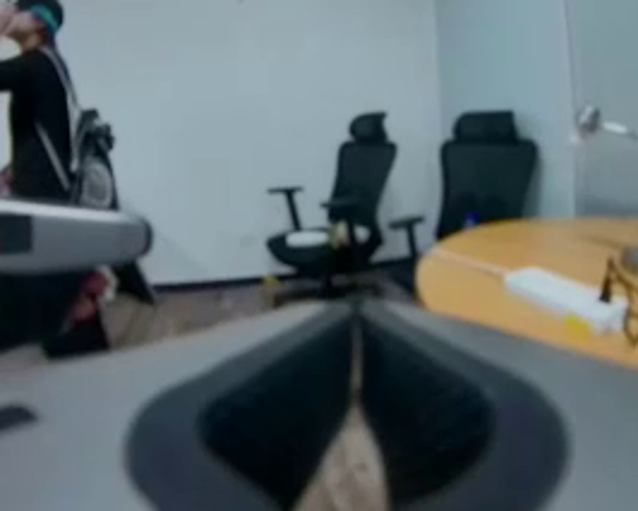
Determine whether pixel (545, 10) or the power strip at (560, 296) is closer to the camera.
Answer: the power strip at (560, 296)
Which is the closer of the two, pixel (519, 209) or pixel (346, 94)?
Answer: pixel (519, 209)
depth from camera for pixel (456, 111)
Answer: about 2.06 m
Range to pixel (322, 219)?
Answer: about 2.54 m
how far away is pixel (396, 17) from the camera in this shot
Answer: about 2.16 m
